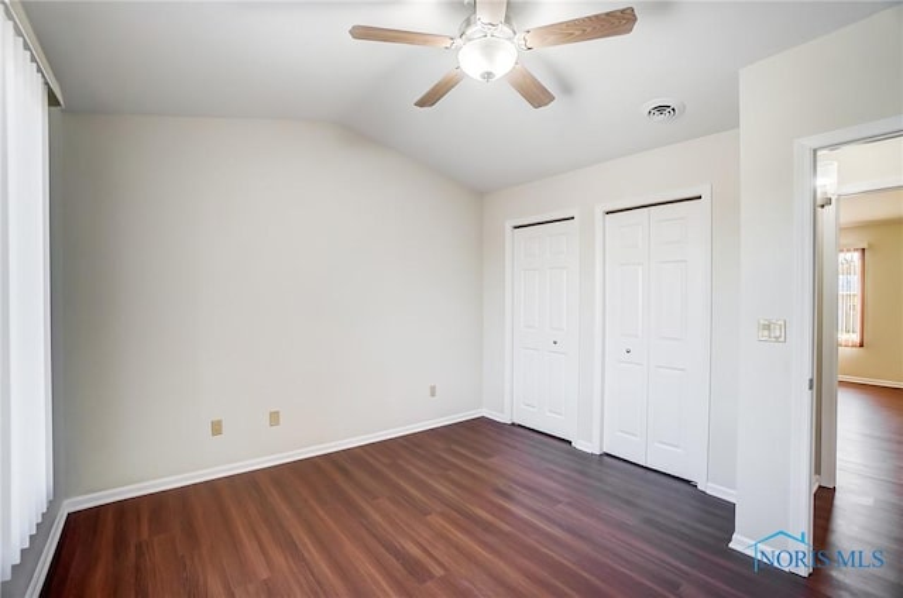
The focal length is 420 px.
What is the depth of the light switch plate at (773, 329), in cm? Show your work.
Edge pixels: (757, 331), (786, 331)
Actual span ~ 14.5 cm
Span in the image = 786 - 757 = 29 px
Depth = focal length * actual span / span in the image = 420 * 14.5 / 29 = 210.0 cm
